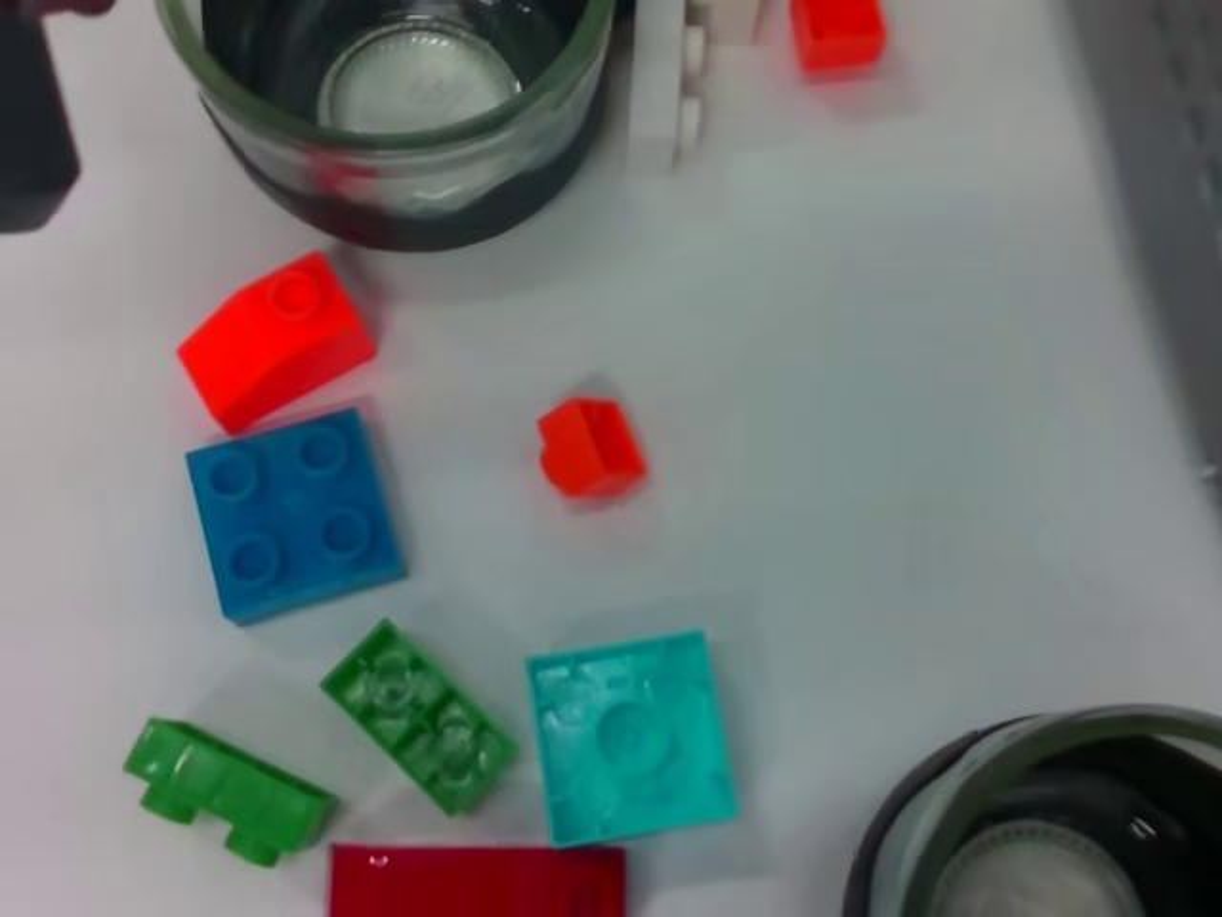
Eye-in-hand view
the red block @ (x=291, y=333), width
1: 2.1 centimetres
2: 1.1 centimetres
1
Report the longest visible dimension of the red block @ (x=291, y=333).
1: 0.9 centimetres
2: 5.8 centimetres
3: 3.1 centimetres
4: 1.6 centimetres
3
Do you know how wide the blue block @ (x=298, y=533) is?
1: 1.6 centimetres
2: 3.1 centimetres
2
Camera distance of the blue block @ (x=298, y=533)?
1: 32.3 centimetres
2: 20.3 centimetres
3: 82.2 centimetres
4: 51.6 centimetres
2
